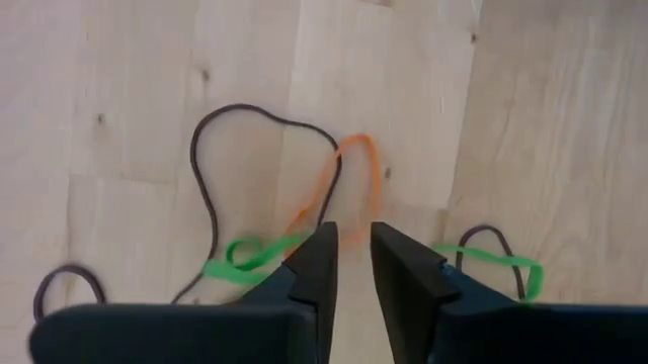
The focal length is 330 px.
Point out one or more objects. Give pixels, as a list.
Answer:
- orange band (349,192)
- dark band (208,187)

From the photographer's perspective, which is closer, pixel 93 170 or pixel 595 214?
pixel 93 170

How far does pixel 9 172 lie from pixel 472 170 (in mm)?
224

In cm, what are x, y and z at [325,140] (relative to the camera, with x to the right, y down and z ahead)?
(-0.1, -2.3, 16.5)

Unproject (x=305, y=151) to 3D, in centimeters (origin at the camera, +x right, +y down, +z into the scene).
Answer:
(-1.1, -1.7, 16.4)

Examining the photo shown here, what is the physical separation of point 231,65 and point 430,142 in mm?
108

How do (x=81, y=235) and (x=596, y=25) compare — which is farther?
(x=596, y=25)

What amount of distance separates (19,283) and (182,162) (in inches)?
3.61

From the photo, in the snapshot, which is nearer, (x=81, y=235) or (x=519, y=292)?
(x=81, y=235)

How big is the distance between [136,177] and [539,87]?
21.6 cm

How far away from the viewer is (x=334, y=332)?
0.175 m

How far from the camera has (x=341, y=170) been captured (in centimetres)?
16.8

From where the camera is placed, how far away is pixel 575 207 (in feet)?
0.629

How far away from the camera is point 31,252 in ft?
0.487

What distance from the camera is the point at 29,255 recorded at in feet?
0.487

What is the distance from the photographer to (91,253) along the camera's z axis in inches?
6.01

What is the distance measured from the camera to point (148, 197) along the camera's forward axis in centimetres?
15.5

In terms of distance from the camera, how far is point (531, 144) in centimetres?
18.4
